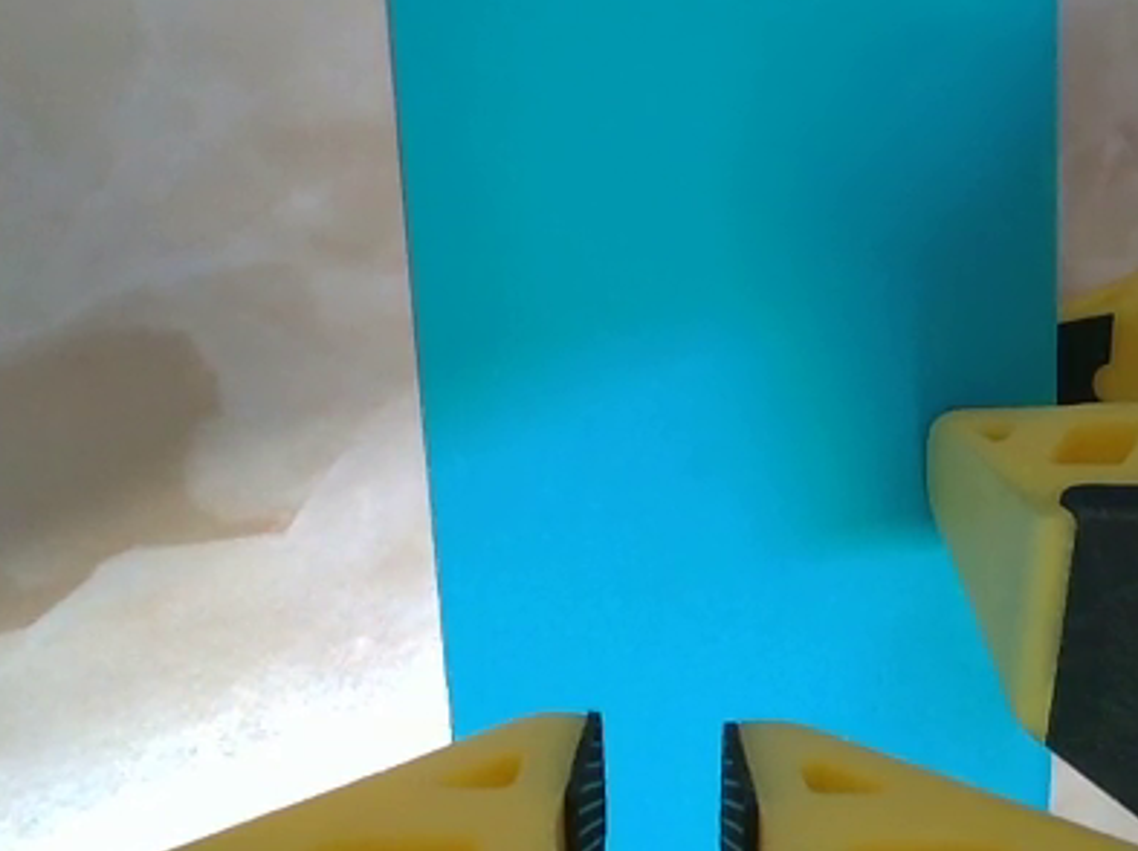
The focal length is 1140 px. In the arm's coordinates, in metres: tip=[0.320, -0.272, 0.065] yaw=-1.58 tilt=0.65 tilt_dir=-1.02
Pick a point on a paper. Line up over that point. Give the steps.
Paper: at (728, 131)
Going straight down, the gripper lands at: (437, 598)
Error right in the image ≈ 0.038 m
Error up in the image ≈ 0.055 m
Image right, in the arm's axes = (cos(yaw), sin(yaw)) = (cos(-1.58), sin(-1.58)) = (-0.009, -1.000)
Image up, in the arm's axes = (-sin(yaw), cos(yaw)) = (1.000, -0.009)
Move = error right × image right + error up × image up = 0.038 × (-0.009, -1.000) + 0.055 × (1.000, -0.009) = (0.055, -0.038) m
Goal = tip + move = (0.320, -0.272) + (0.055, -0.038) = (0.375, -0.310) m
Length of the move = √(0.055² + (-0.038)²) = 0.067 m
Lined up to begin with (within 0.02 m)? 0.067 ≥ 0.02, so no
